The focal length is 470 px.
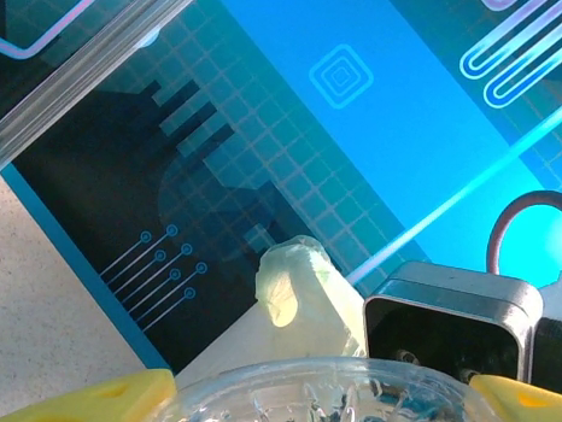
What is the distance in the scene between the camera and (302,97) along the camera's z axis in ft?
2.298

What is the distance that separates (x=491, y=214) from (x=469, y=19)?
0.918 ft

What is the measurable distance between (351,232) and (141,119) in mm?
364

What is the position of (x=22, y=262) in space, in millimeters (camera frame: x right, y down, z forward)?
(-323, 65, 607)

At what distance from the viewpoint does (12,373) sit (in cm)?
47.2

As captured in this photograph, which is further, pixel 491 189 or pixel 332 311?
pixel 491 189

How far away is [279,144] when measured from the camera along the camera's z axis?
2.315ft

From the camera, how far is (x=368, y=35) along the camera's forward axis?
684 millimetres

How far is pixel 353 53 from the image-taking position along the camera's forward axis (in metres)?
0.688

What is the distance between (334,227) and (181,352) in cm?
30.4

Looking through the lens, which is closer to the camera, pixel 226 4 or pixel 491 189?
pixel 491 189

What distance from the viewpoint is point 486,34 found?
0.656 meters

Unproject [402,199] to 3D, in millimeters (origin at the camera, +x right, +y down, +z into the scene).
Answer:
(177, -17, 675)

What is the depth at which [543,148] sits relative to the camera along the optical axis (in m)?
0.642

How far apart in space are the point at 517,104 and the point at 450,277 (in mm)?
620

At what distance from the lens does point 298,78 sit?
2.302 feet

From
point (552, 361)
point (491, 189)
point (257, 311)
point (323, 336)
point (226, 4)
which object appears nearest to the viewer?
point (552, 361)

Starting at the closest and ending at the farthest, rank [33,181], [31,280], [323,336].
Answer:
[323,336], [31,280], [33,181]

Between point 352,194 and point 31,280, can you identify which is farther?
point 352,194

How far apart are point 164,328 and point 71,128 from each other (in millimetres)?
344

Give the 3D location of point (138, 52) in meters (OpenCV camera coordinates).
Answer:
(-0.217, -0.242, 0.743)

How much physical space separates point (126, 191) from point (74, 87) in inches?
6.81

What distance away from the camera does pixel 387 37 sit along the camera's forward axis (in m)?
0.680
